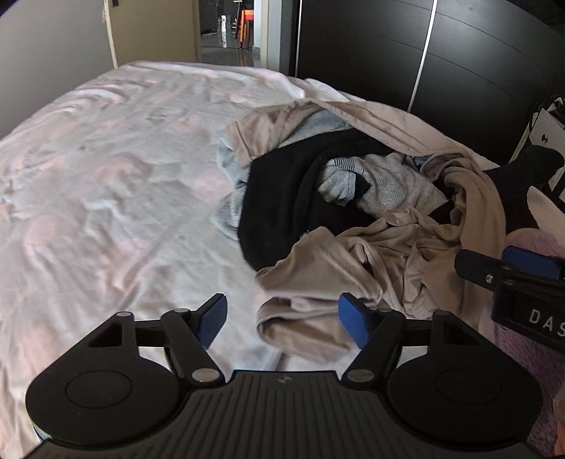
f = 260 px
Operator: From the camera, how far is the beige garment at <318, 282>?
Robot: The depth is 17.8 centimetres.
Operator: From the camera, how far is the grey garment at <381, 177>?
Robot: The depth is 24.2 centimetres.
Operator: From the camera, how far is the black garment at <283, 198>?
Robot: The depth is 22.4 centimetres.
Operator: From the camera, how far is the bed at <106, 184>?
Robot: The depth is 30.5 centimetres.
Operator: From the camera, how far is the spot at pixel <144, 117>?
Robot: The depth is 42.5 centimetres.
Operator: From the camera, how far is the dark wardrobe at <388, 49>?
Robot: The depth is 104.5 centimetres.
